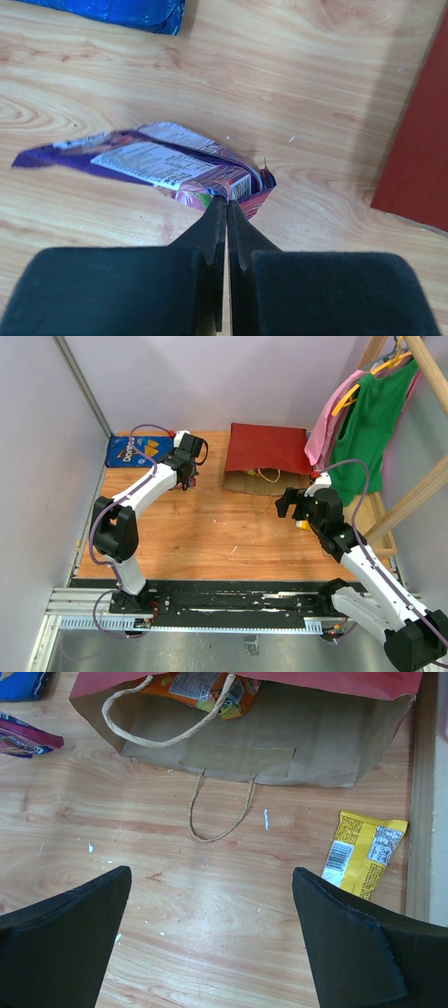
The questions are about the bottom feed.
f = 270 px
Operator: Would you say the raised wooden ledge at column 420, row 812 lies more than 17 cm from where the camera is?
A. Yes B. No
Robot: A.
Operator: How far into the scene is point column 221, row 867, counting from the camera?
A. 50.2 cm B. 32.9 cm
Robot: B.
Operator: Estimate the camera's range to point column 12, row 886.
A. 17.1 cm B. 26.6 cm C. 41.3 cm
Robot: C.
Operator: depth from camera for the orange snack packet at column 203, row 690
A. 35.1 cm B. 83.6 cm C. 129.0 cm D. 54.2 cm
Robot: A.
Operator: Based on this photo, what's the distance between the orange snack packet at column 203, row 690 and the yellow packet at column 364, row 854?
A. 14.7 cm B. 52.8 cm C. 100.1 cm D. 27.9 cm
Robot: D.
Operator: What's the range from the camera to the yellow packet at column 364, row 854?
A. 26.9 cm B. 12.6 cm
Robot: A.
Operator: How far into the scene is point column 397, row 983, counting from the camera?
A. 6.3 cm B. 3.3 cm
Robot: A.
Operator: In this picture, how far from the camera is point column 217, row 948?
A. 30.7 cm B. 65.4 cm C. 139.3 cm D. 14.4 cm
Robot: A.
